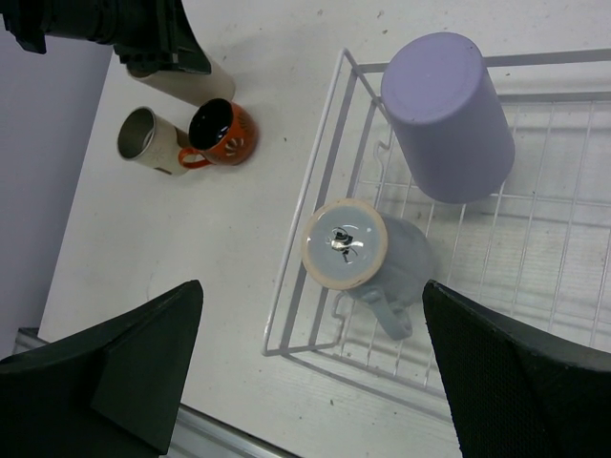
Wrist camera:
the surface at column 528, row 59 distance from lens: 269 mm.
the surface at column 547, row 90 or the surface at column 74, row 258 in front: The surface at column 547, row 90.
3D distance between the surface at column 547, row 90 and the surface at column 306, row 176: 254 mm.
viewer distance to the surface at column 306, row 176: 287 mm.
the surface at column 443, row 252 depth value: 367 mm.
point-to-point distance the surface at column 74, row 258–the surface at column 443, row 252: 615 mm.
